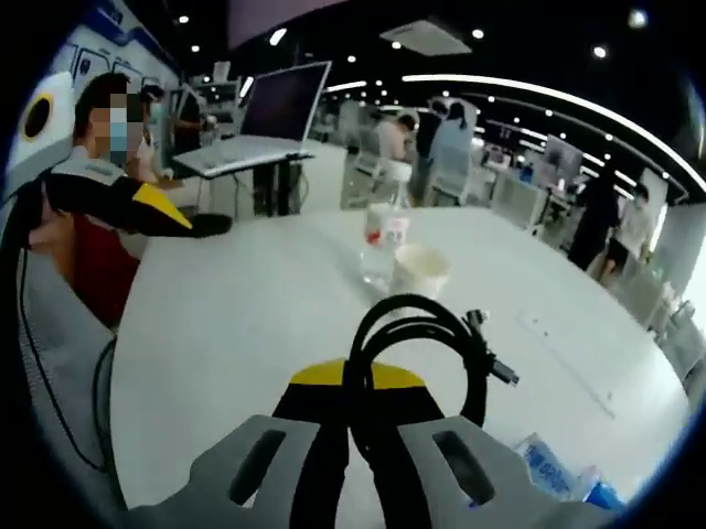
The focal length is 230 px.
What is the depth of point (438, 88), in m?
3.83
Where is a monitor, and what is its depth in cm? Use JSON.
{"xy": [282, 101], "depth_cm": 49.3}
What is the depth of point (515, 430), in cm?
15.5
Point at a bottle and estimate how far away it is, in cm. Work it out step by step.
Pixel: (388, 208)
Endpoints: (366, 224), (406, 229)
Apparent size = √((406 − 366)² + (229 − 224)²) = 40 px
Actual size ≈ 5.4 cm
Distance = focal length × actual size ÷ apparent size = 230 × 5.4 ÷ 40 = 31.1 cm
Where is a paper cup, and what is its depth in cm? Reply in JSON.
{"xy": [420, 265], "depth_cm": 28.1}
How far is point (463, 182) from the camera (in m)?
2.05
